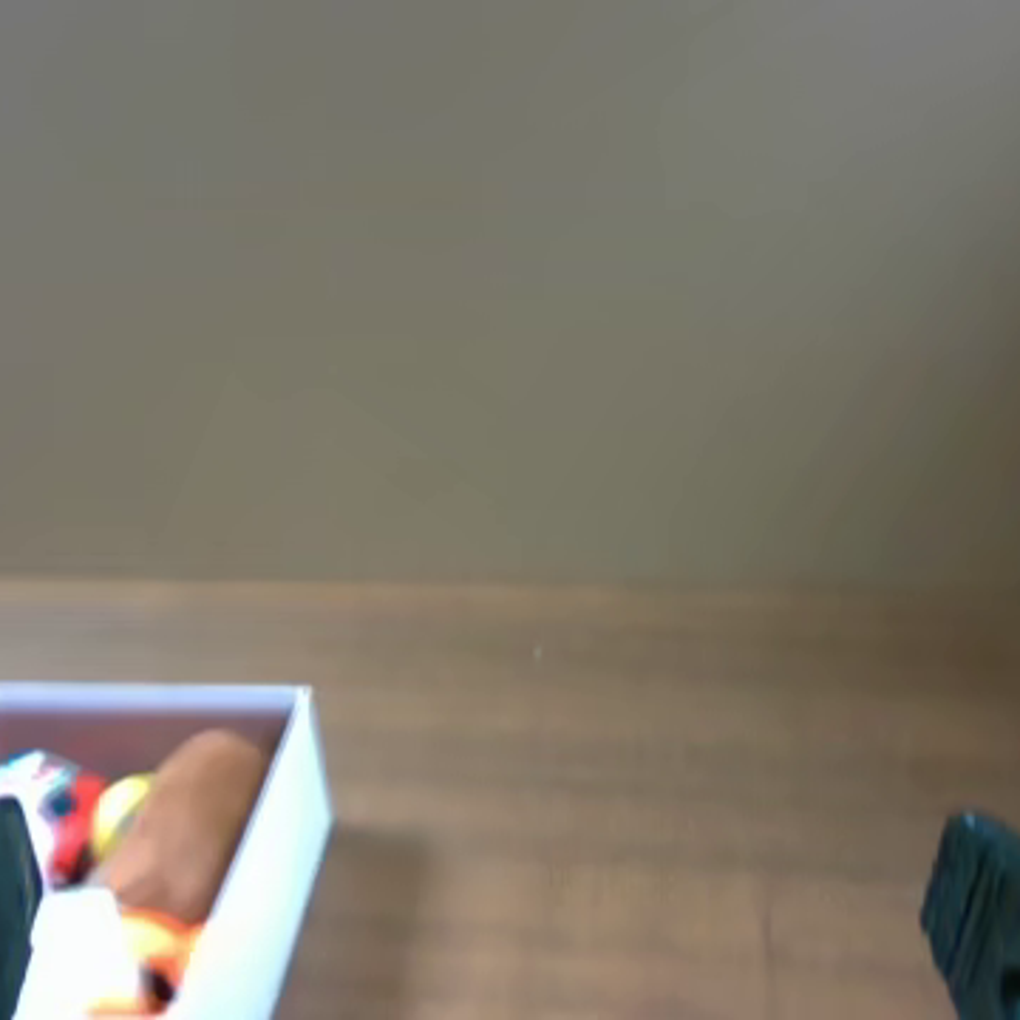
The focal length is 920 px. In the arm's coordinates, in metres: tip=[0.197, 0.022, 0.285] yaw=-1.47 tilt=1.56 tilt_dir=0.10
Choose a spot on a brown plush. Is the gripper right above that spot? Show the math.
Brown plush: pixel (162, 868)
Where the gripper would land: below the picture
Gap right in the picture ~ -0.157 m
Gap up in the picture ~ 0.219 m
Picture right, in the arm's axes = (cos(yaw), sin(yaw)) = (cos(-1.47), sin(-1.47)) = (0.101, -0.995)
Picture up, in the arm's axes = (-sin(yaw), cos(yaw)) = (0.995, 0.101)
Move = gap right * picture right + gap up * picture up = -0.157 * (0.101, -0.995) + 0.219 * (0.995, 0.101) = (0.202, 0.178) m
Goal = tip + move = (0.197, 0.022) + (0.202, 0.178) = (0.399, 0.200) m
Length of the move = sqrt(0.202**2 + 0.178**2) = 0.269 m
Lined up (within 0.02 m)? 0.269 >= 0.02, so no
